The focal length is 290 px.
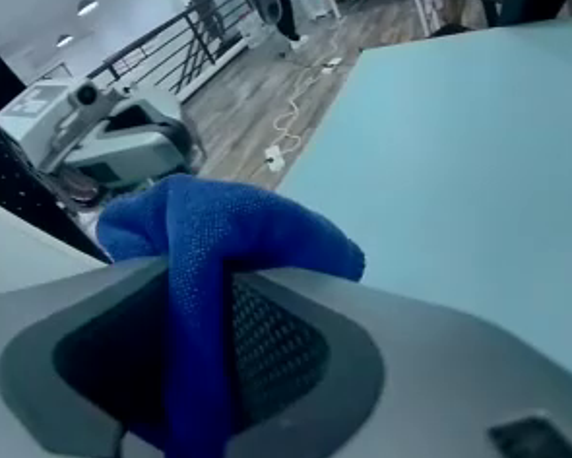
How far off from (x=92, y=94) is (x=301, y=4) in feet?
13.756

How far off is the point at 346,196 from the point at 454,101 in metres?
0.257

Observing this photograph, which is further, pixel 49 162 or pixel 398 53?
pixel 398 53

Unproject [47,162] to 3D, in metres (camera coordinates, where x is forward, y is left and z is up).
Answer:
(0.162, 0.168, 0.037)

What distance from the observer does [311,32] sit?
308.7cm

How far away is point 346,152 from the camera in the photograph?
0.506m

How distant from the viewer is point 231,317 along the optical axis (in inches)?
4.32

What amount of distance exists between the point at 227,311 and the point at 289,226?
3.7 cm

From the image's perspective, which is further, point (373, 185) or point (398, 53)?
point (398, 53)

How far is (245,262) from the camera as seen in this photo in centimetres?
10.6

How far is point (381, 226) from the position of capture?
15.59 inches

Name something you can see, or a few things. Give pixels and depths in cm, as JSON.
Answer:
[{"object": "cloth", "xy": [223, 222], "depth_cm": 9.9}]

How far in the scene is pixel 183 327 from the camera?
0.104 metres

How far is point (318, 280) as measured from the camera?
0.098 meters

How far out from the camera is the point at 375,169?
1.498 ft

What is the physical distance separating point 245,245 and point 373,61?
72.5 centimetres

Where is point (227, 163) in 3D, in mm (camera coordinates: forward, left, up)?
(2110, 416, 464)

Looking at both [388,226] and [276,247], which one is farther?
[388,226]
